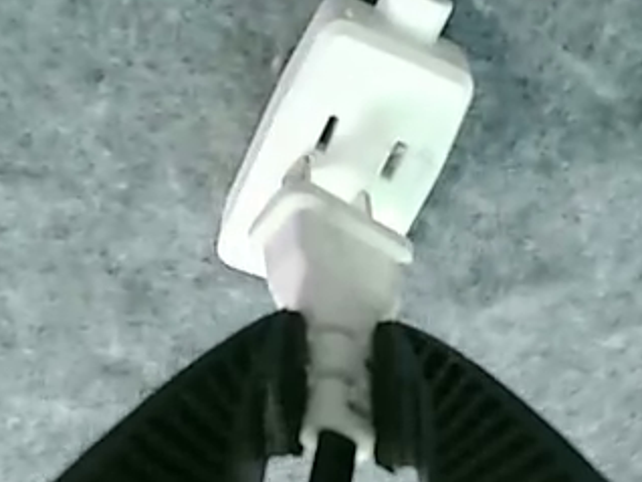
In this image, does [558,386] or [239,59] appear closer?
[239,59]

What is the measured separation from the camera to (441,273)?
20.6 cm

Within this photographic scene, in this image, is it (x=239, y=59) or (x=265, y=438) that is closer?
(x=265, y=438)

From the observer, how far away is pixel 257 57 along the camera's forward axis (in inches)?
6.80

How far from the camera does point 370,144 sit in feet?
0.509

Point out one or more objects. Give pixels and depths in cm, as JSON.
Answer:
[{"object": "white two-prong plug", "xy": [324, 271], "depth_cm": 13.7}, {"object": "white socket", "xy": [362, 97], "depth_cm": 15.2}]

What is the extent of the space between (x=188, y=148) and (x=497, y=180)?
0.213 feet

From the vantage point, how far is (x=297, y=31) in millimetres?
172

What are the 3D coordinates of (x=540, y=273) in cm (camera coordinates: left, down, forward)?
(-5.0, 0.8, 20.9)

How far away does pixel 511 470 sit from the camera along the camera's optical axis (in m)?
0.098

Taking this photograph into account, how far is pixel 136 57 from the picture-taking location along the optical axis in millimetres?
169

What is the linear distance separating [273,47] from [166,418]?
87mm

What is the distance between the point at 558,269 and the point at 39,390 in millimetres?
117

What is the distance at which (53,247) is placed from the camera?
189mm

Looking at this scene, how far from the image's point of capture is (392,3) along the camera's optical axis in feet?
0.527

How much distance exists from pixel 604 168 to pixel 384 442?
100 mm

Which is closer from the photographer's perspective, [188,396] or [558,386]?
[188,396]

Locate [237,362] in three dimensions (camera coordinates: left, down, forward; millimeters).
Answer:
(10, 15, 117)
